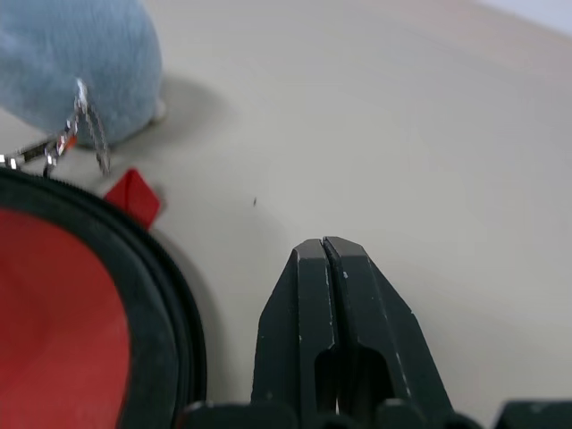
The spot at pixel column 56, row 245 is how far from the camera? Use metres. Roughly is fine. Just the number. 0.13
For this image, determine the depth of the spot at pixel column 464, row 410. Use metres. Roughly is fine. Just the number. 0.13
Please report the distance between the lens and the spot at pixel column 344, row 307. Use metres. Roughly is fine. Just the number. 0.07
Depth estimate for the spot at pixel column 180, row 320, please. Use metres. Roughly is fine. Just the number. 0.12
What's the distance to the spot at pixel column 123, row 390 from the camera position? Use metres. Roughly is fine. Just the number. 0.11
